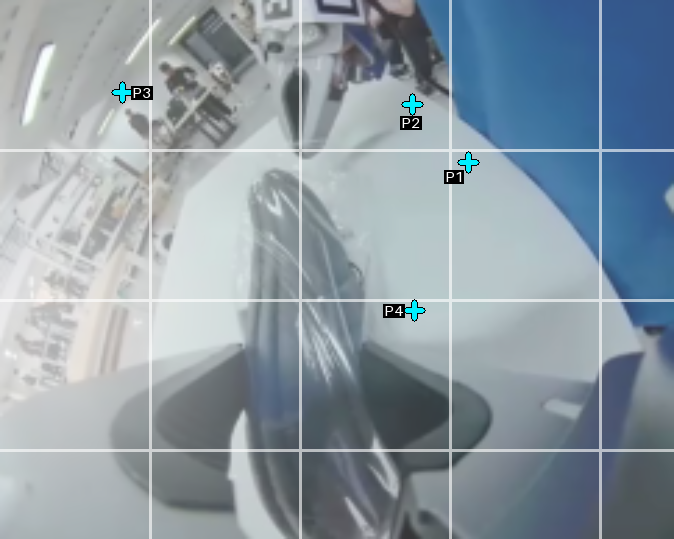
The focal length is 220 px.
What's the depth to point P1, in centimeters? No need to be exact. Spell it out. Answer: nineteen centimetres
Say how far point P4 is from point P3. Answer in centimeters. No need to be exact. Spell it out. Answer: six hundred forty-eight centimetres
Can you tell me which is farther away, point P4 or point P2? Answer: point P2
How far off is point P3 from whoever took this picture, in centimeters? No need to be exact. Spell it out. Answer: two hundred fifty-two centimetres
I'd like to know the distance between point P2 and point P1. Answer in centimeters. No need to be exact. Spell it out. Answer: fourteen centimetres
